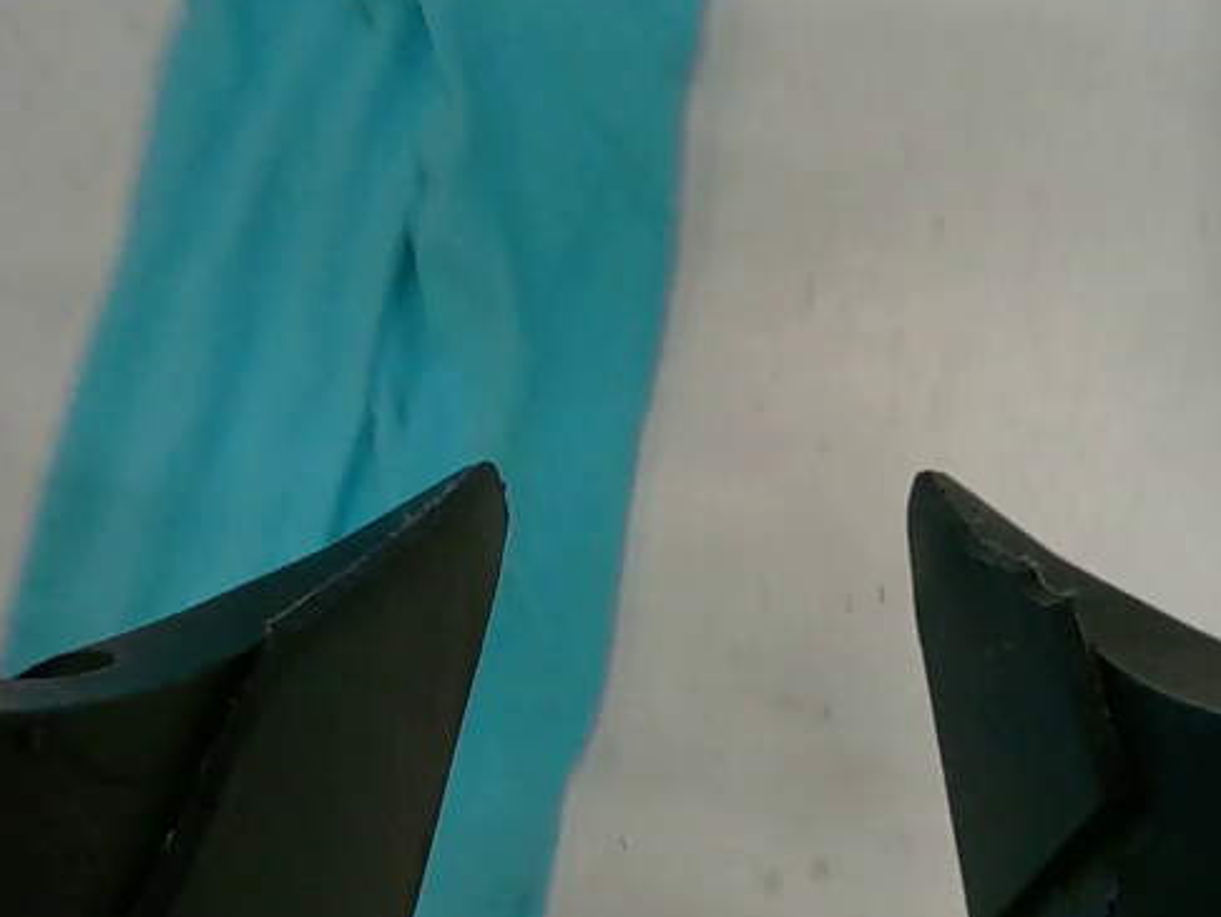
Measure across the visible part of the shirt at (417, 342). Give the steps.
Actual size ≈ 18.6 cm
Edges: (110, 289), (652, 384)
Apparent size = √((652 − 110)² + (384 − 289)²) = 550 px
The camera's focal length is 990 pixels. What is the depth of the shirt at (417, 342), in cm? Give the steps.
Depth = focal length × actual size / apparent size = 990 × 18.6 / 550 = 33.5 cm
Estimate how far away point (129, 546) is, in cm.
31.8
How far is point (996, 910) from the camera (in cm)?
10.4
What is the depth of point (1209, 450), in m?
0.297
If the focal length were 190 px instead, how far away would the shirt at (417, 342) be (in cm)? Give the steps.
Depth = focal length × actual size / apparent size = 190 × 18.6 / 550 = 6.4 cm
